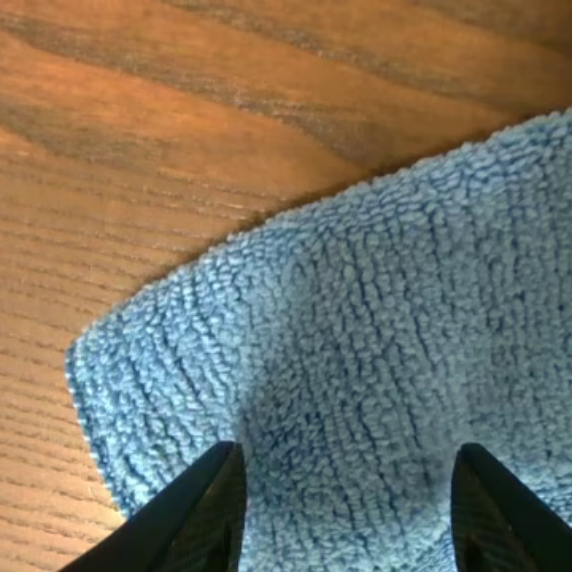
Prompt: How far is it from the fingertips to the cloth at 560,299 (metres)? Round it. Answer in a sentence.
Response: The cloth at 560,299 is located 0.05 m from the end effector's fingertips.

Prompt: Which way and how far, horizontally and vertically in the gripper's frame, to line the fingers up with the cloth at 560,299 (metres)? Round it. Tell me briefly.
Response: It's 0.04 m right and 0.03 m up.

